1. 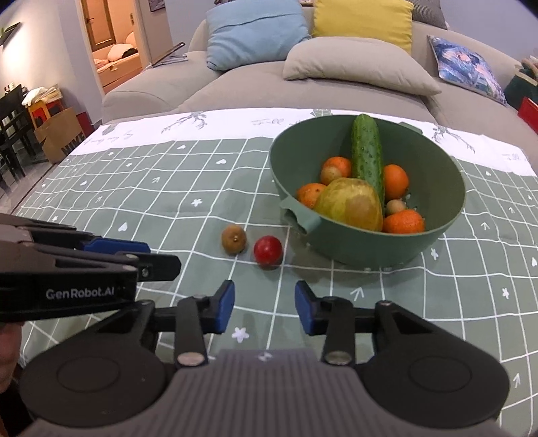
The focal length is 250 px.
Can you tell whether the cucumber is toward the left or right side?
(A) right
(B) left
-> (A) right
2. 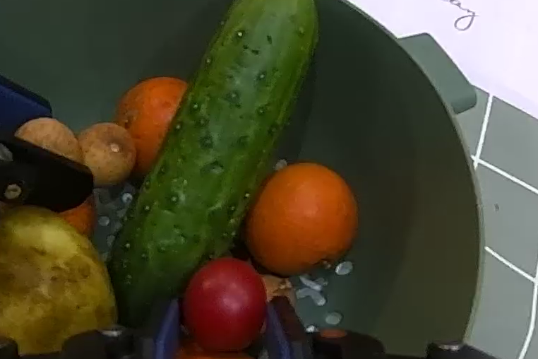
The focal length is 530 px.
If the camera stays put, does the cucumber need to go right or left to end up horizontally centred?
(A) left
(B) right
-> (B) right
